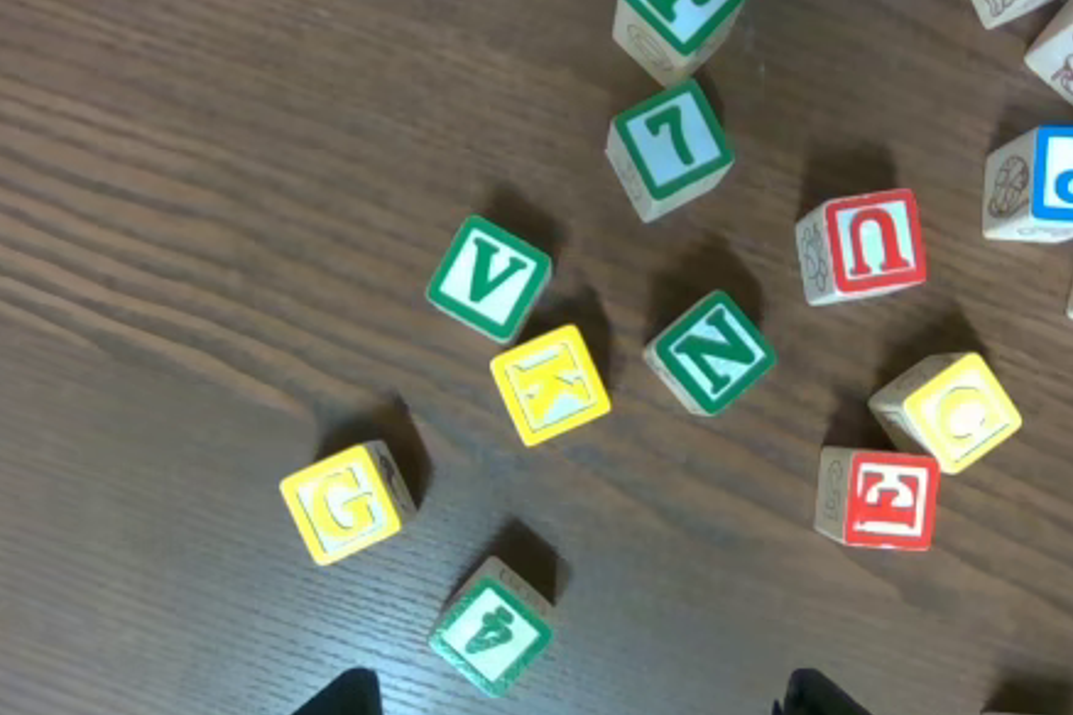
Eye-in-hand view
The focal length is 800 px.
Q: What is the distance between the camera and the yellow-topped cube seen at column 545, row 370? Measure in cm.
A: The depth is 25.0 centimeters.
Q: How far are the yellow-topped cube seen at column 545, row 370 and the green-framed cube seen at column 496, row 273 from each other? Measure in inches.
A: Around 1.3 inches, point to point.
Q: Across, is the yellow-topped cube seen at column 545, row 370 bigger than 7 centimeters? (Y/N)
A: N
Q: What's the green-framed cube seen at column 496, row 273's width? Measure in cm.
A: Around 3.0 centimeters, I'd say.
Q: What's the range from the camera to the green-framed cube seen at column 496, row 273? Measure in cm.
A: 24.8 centimeters.
